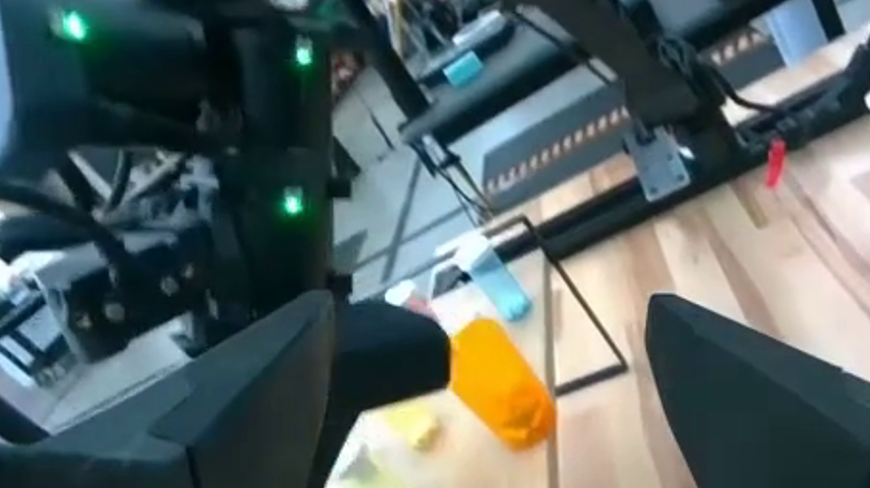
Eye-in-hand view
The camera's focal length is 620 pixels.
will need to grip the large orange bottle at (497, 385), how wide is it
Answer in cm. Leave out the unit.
4.0

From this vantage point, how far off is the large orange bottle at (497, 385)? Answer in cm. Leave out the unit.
33.5

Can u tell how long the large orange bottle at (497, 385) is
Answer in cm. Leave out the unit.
7.3

